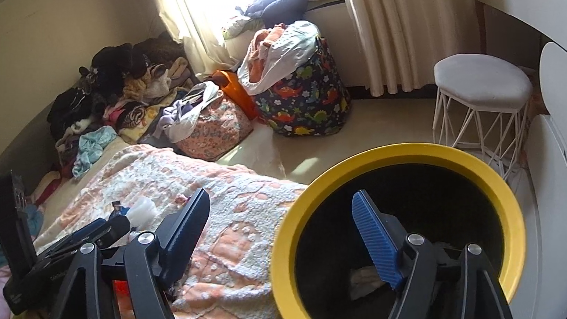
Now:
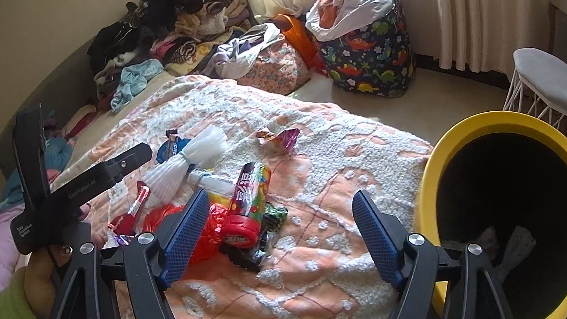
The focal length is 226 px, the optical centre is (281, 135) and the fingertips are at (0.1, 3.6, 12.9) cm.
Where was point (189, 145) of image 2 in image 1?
[128, 213]
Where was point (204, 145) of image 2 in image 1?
[138, 212]
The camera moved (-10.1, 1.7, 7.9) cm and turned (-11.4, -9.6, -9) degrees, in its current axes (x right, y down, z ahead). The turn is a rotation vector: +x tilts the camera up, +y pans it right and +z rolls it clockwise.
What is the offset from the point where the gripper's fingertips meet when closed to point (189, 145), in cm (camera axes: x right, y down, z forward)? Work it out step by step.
Same point in image 1: (128, 213)
Lens distortion: too large to triangulate
Depth ≈ 31.1 cm
Right of the camera ≈ -13.5 cm
Down from the camera ≈ 1.5 cm
From the fingertips = (right, down, depth) − fingertips = (-13.5, 1.5, 31.1) − (0.1, 3.6, 12.9) = (-13.6, -2.1, 18.2) cm
Would the fingertips close on that exact spot? no
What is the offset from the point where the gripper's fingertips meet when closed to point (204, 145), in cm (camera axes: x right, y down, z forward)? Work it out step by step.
Same point in image 1: (138, 212)
Lens distortion: too large to triangulate
Depth ≈ 31.3 cm
Right of the camera ≈ -11.1 cm
Down from the camera ≈ 1.5 cm
From the fingertips = (right, down, depth) − fingertips = (-11.1, 1.5, 31.3) − (0.1, 3.6, 12.9) = (-11.2, -2.1, 18.4) cm
Would the fingertips close on that exact spot? no
